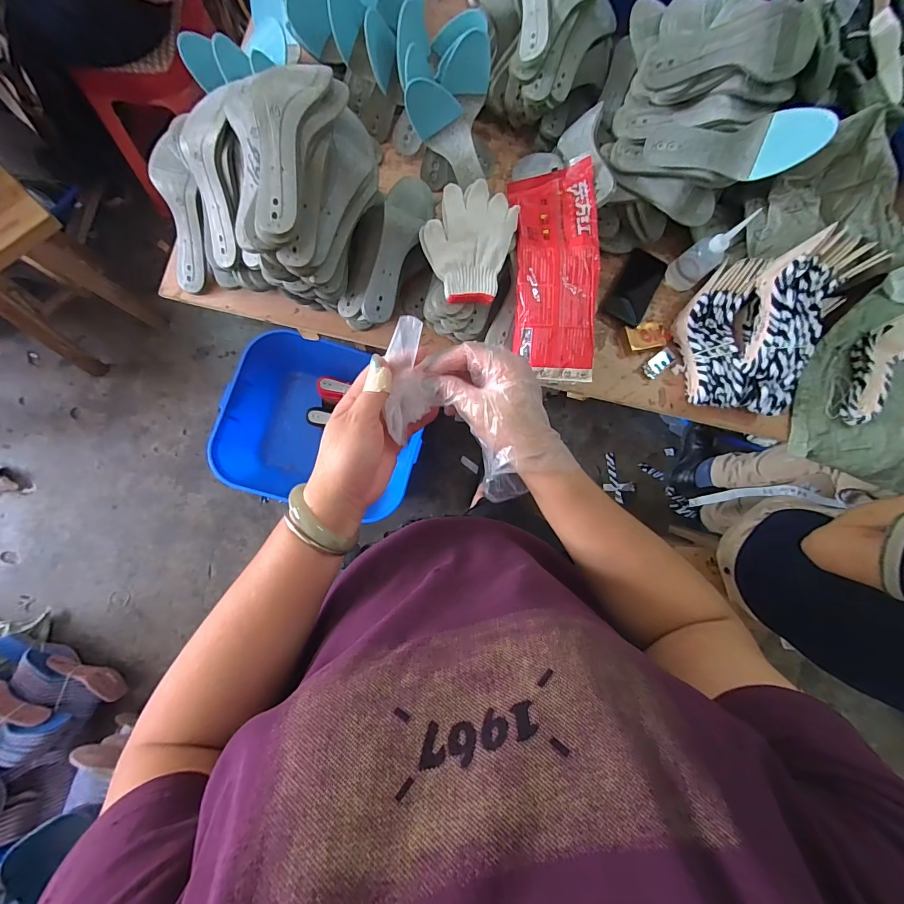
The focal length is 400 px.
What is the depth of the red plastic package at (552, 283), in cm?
67.8
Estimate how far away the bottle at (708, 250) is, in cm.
74.0
